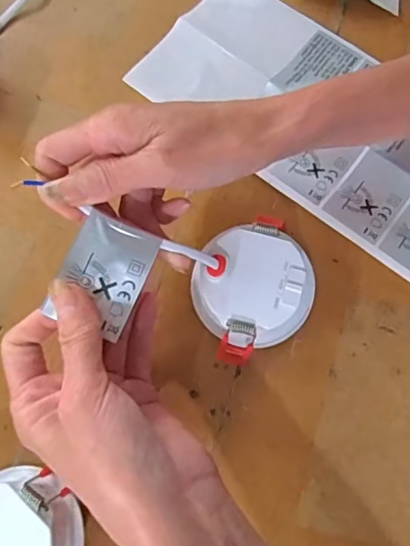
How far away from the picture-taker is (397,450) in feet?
0.983

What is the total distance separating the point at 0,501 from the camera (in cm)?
28.3

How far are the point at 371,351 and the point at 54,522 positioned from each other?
0.187 metres

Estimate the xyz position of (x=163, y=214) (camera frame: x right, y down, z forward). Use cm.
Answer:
(-2.4, -3.4, 29.8)

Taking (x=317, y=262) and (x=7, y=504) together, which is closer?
(x=7, y=504)

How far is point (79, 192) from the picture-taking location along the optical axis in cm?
26.3

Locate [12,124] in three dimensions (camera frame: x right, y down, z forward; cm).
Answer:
(-13.4, -10.4, 36.1)

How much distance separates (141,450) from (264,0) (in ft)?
1.040

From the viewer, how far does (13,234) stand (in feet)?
1.125

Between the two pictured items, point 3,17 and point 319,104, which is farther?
point 3,17

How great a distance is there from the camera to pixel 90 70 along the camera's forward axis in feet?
1.199

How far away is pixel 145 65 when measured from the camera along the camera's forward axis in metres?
0.361

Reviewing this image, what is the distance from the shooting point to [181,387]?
31.5 cm

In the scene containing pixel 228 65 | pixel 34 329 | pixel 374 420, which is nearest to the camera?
pixel 34 329

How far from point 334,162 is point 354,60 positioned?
0.272 ft

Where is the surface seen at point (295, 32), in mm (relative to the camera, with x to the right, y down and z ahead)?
(67, -179, 359)

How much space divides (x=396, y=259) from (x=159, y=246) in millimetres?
145

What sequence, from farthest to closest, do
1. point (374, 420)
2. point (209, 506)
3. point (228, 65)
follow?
point (228, 65) > point (374, 420) > point (209, 506)

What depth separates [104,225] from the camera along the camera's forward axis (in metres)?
0.272

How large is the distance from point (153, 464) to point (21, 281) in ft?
0.522

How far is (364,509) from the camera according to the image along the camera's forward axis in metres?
0.296

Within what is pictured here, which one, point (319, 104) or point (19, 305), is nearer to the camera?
point (319, 104)

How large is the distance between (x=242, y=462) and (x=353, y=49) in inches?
11.12
